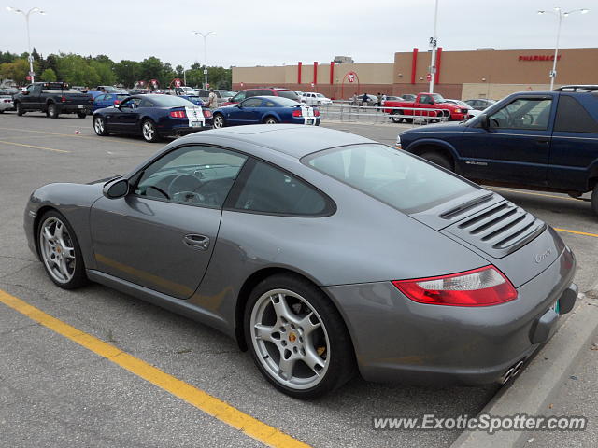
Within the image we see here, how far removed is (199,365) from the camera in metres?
3.36

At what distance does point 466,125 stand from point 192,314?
6124 millimetres

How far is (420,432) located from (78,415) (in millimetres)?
1764

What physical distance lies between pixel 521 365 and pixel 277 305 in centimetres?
132

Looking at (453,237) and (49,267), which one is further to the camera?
(49,267)

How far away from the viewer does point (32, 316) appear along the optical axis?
13.2 ft

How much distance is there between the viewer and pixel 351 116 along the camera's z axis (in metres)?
34.8

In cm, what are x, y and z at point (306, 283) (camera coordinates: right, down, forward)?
(4, 31, 279)

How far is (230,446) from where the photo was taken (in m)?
2.59

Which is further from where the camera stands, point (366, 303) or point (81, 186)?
point (81, 186)

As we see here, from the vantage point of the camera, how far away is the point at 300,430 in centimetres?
271

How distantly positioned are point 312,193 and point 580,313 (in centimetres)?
228

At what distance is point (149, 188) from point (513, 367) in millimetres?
2615

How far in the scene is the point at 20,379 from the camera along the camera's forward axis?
318 cm

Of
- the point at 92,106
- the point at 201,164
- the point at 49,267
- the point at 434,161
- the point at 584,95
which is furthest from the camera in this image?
the point at 92,106

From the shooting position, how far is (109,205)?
3.96 metres

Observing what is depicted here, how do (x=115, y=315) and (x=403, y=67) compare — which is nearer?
(x=115, y=315)

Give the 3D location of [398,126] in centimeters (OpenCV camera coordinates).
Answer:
(510, -500, 2781)

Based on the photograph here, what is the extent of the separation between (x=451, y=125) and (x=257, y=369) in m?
6.31

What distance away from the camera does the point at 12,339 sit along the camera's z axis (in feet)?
12.1

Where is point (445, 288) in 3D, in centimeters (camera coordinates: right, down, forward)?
(67, 30, 249)

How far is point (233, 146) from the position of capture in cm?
346

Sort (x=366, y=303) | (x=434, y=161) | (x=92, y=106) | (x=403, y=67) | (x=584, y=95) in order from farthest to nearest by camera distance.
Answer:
1. (x=403, y=67)
2. (x=92, y=106)
3. (x=434, y=161)
4. (x=584, y=95)
5. (x=366, y=303)
